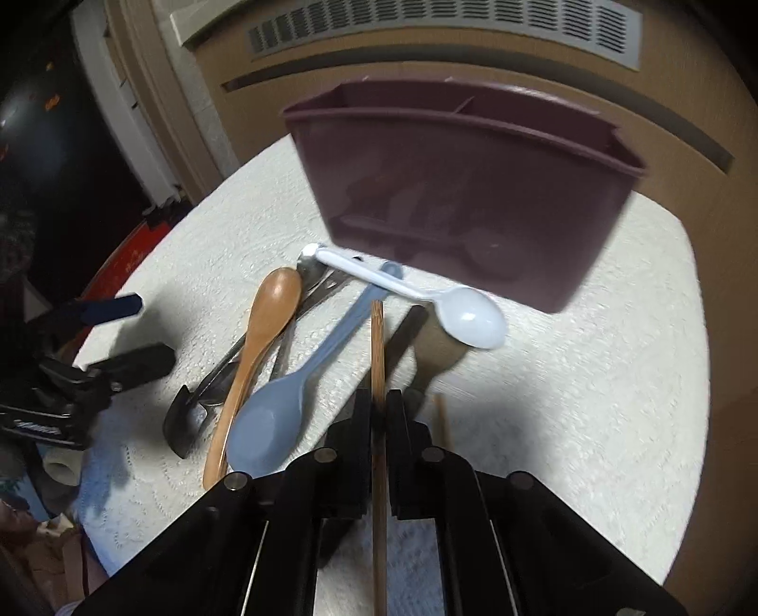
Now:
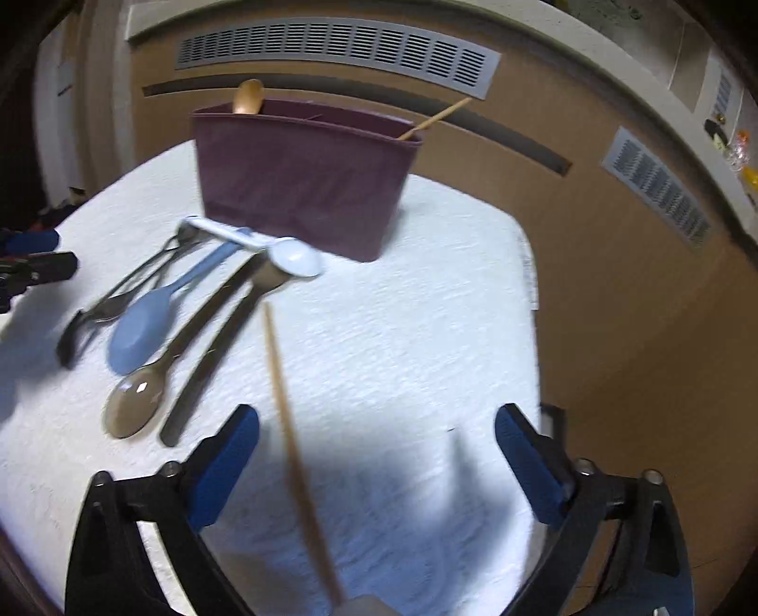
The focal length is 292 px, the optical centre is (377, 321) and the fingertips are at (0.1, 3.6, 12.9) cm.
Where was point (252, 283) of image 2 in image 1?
[416, 360]
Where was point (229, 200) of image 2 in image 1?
[362, 218]
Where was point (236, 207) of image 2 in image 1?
[374, 228]
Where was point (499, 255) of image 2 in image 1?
[685, 286]
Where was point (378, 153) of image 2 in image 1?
[583, 172]
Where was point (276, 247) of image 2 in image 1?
[445, 303]
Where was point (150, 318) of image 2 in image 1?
[280, 420]
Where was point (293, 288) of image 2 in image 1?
[470, 363]
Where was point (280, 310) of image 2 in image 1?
[456, 403]
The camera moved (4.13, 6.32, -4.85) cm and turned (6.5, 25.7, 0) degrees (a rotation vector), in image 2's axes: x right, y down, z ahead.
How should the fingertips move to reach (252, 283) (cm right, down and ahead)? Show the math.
Same point in image 1: (416, 360)
Lens distortion: small
Without the rotation = (416, 360) rotated by (-6.5, -25.7, 0) degrees = (281, 397)
Disparity in y = 397 - 283 = 114 px
Pixels from centre = 397 - 321 = 76 px
Depth = (focal length * move down - pixels from centre * move ahead) / disparity = (292 * 6.32 - 76 * (-4.85)) / 114 = (1845.44 - (-368.6)) / 114 = 2214.04 / 114 = 19.4 cm
Right of the camera ≈ -9.0 cm
Down from the camera ≈ -2.7 cm
From the fingertips = (right, down, depth) - fingertips = (-9.0, -2.7, 19.4) - (0.1, 3.6, 12.9) = (-9.1, -6.3, 6.5) cm
Between the fingers? no
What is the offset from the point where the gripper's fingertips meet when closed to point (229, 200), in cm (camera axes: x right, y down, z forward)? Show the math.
Same point in image 1: (362, 218)
Lens distortion: too large to triangulate
Depth ≈ 21.2 cm
Right of the camera ≈ -12.8 cm
Down from the camera ≈ -10.4 cm
From the fingertips = (right, down, depth) - fingertips = (-12.8, -10.4, 21.2) - (0.1, 3.6, 12.9) = (-12.9, -14.0, 8.3) cm
Between the fingers? no
